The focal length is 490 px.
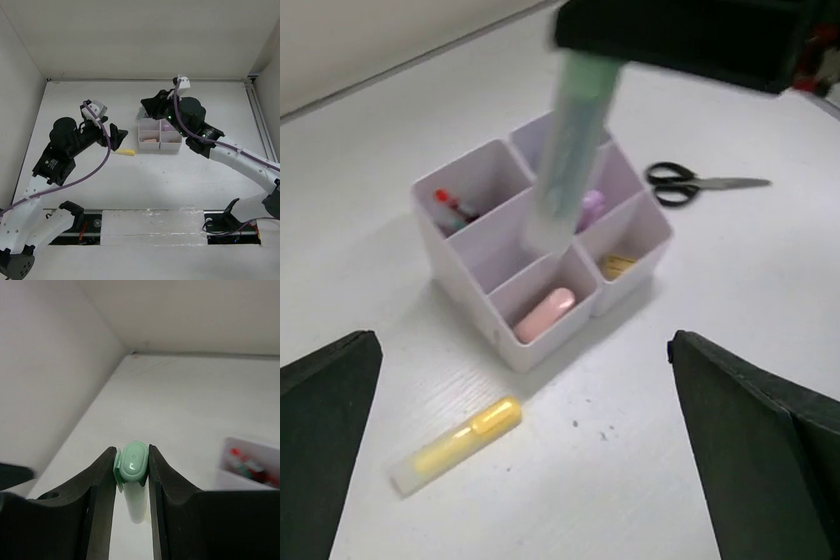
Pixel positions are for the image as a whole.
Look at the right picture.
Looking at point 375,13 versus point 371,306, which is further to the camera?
point 375,13

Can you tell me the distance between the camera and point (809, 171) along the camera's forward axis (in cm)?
63.0

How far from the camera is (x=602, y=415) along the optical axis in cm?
44.1

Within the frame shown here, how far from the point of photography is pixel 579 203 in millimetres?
223

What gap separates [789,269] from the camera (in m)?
0.549

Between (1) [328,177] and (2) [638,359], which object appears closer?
(2) [638,359]

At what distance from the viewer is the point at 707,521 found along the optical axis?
1.330ft

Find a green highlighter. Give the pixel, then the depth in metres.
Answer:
(572, 150), 0.210 metres

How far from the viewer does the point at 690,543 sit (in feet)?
1.299

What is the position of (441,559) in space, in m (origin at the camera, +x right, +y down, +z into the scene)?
(-0.092, 0.216, 0.369)

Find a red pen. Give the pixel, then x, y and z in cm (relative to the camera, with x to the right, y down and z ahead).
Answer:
[457, 205], at (-8.7, -6.2, 40.9)

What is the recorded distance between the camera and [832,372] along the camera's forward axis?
0.489m

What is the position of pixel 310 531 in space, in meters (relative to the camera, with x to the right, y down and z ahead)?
(-0.055, 0.056, 0.104)

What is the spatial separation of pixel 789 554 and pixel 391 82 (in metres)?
0.677

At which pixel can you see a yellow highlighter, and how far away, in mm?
(455,445), 404 mm

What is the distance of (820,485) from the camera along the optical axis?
7.2 cm

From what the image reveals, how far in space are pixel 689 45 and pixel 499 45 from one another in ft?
1.940

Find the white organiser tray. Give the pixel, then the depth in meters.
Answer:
(468, 275), 0.384 meters

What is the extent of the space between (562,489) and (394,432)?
0.151m

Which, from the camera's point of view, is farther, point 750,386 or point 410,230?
point 410,230

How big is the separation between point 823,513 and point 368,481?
1.302 ft
